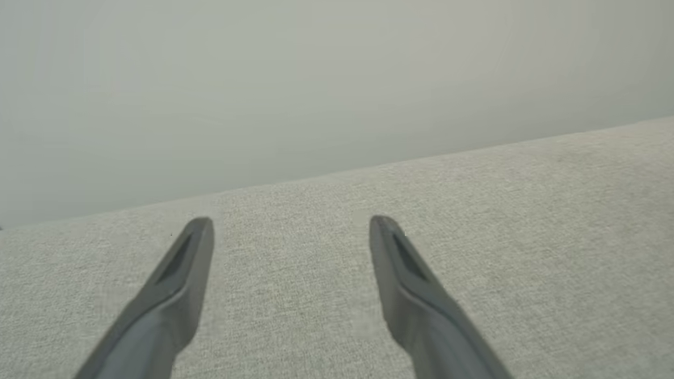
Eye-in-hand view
**Question:** Out of the point at (372,177) and the pale wall seen at (275,46), which is closer in?
**Answer:** point at (372,177)

**Question:** How long would a straight line from the pale wall seen at (275,46) to the point at (54,238) be in mm? Digits only.
**Answer:** 341

**Question:** Estimate how far from the lens the point at (54,238) is. [mm] Digits only.
**Answer:** 280

**Question:** the point at (189,144) further from lens than the point at (500,148)
**Answer:** Yep.

**Question:** Quick check: how far is the point at (189,144) from the point at (500,148) in mm? Digits only.
**Answer:** 386

**Question:** Could you estimate how far the point at (318,219) is from the camera in mm? Digits only.
**Answer:** 291

**Question:** From where this photo was taken, how far away is the point at (492,170) in mm? Digits only.
**Answer:** 363

